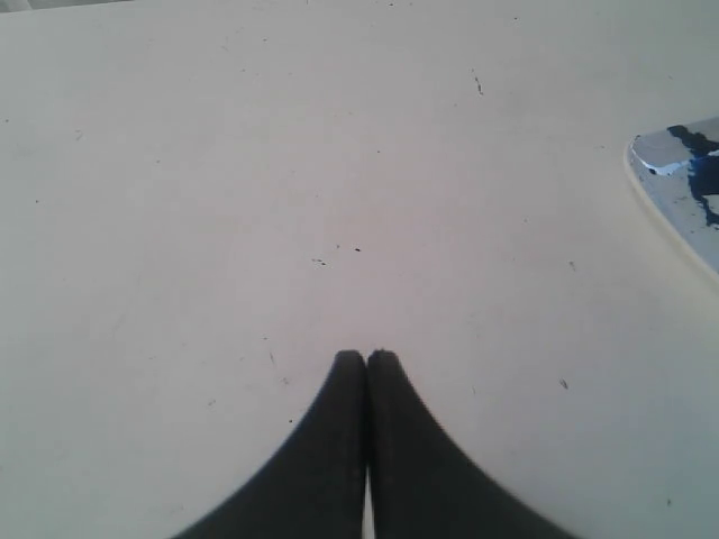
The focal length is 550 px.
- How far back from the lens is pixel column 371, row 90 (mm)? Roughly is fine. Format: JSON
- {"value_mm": 446}
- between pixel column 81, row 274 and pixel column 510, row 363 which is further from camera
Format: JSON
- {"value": "pixel column 81, row 274"}
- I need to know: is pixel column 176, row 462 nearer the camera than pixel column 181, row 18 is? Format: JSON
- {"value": true}
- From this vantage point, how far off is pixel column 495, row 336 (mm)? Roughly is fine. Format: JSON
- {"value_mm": 269}
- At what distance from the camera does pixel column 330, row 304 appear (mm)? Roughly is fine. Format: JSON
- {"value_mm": 289}
